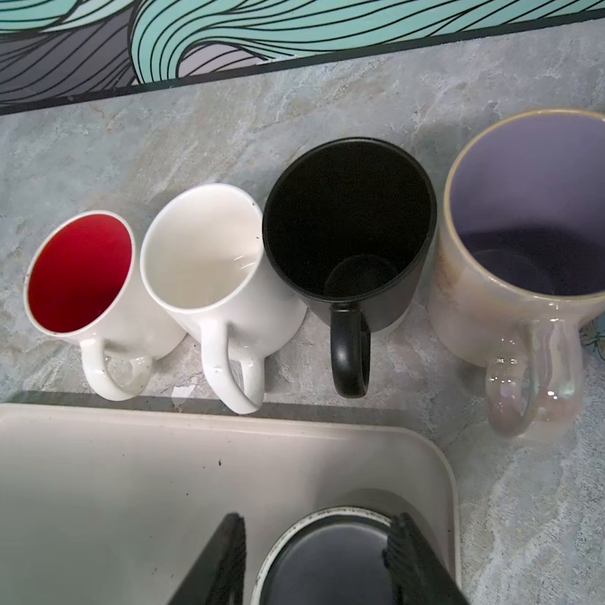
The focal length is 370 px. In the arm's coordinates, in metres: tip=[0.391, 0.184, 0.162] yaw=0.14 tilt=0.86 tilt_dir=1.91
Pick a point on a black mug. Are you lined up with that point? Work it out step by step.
Black mug: pixel (325, 585)
Going straight down, the gripper lands at: (341, 513)
Offset right in the picture ≈ -0.007 m
Offset up in the picture ≈ -0.023 m
Picture right, in the arm's axes = (cos(yaw), sin(yaw)) = (cos(0.14), sin(0.14)) = (0.990, 0.140)
Picture up, in the arm's axes = (-sin(yaw), cos(yaw)) = (-0.140, 0.990)
Move = offset right * picture right + offset up * picture up = -0.007 * (0.990, 0.140) + (-0.023) * (-0.140, 0.990) = (-0.004, -0.024) m
Target = tip + move = (0.391, 0.184) + (-0.004, -0.024) = (0.387, 0.160) m
Length of the move = sqrt((-0.004)^2 + (-0.024)^2) = 0.024 m
Lined up (within 0.02 m)? 0.024 >= 0.02, so no
